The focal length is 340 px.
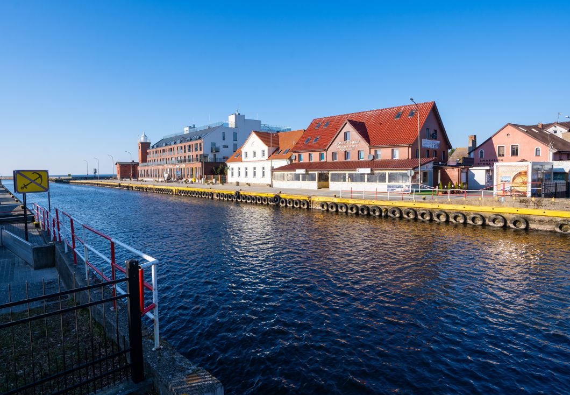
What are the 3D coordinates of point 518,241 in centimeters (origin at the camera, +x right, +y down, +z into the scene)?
(1417, 265, 2182)

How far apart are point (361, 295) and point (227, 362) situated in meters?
5.91

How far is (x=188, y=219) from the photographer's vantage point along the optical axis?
105ft

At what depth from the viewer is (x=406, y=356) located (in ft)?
29.0

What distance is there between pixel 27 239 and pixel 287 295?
1221 centimetres

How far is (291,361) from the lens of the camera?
855cm

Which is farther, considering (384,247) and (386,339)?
(384,247)

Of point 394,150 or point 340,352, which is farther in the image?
point 394,150

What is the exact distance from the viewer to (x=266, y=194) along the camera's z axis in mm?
44121

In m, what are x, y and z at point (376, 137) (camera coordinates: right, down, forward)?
(12.32, -8.14, 46.99)

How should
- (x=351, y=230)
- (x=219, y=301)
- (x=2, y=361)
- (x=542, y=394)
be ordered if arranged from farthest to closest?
(x=351, y=230) → (x=219, y=301) → (x=542, y=394) → (x=2, y=361)

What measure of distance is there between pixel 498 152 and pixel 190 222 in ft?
145

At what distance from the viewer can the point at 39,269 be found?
11866 mm

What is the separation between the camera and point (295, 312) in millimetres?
11241

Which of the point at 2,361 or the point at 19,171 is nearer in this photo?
the point at 2,361

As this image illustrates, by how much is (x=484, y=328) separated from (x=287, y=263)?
8606 mm

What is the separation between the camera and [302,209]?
3795cm

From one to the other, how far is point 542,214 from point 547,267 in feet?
33.8

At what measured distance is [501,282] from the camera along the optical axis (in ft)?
46.8

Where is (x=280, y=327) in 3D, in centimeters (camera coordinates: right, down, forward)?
(-14, 387, 1029)

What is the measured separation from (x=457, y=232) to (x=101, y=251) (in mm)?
23192

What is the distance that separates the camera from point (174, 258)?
58.6 feet

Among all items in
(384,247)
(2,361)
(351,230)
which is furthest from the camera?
(351,230)
